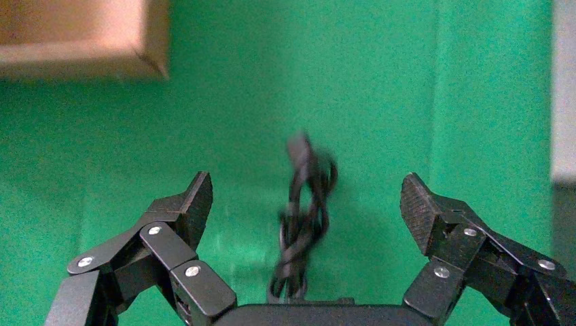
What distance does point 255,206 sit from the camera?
11.13 inches

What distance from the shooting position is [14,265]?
30.3cm

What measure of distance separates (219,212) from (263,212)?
0.143 ft

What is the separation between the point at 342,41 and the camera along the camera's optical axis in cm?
28.1

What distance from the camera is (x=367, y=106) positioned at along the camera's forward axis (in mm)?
277

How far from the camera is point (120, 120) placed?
299 millimetres

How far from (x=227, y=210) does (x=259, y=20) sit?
0.187 metres

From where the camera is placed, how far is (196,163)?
0.291 meters

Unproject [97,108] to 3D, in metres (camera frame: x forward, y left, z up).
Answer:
(0.301, 0.196, 0.060)

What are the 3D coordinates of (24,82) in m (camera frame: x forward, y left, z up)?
(0.301, 0.272, 0.086)

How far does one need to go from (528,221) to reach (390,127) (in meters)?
0.144

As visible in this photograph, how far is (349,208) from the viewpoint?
0.276 meters

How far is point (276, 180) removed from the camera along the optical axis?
28.2 cm

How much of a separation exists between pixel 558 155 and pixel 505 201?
0.187 ft

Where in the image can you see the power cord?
(307, 197)
